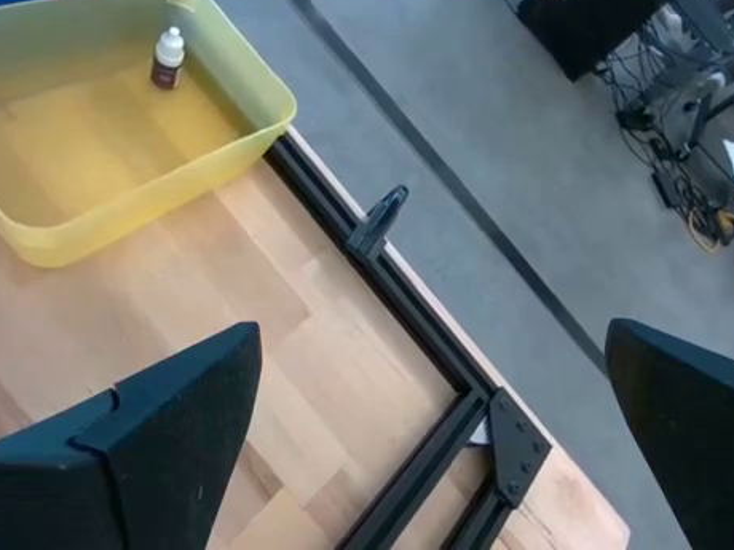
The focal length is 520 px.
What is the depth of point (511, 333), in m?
1.573
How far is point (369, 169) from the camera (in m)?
1.587
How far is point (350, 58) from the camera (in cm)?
177.2
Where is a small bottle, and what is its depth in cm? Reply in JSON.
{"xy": [168, 61], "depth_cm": 35.1}
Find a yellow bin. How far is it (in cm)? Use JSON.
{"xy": [75, 150], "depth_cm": 32.5}
